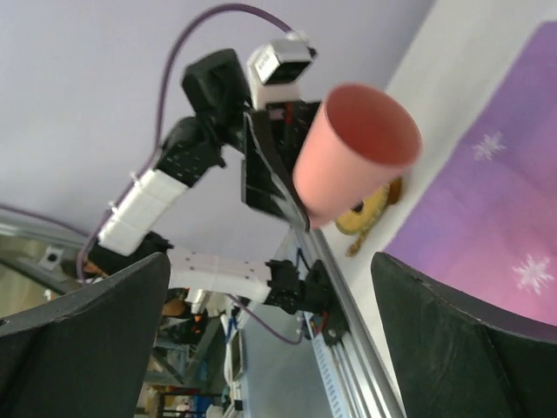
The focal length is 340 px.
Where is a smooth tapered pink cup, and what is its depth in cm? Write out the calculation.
Position in the image: (362, 143)
Edges: (293, 180), (403, 108)
Size in the image = √((403 − 293)² + (180 − 108)²) = 131 px
Real size ≈ 11.0 cm
Distance = focal length × real size ÷ size in the image = 340 × 11.0 ÷ 131 = 28.5 cm
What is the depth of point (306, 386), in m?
0.69
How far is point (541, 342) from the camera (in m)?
0.06
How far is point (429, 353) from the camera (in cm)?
9.6
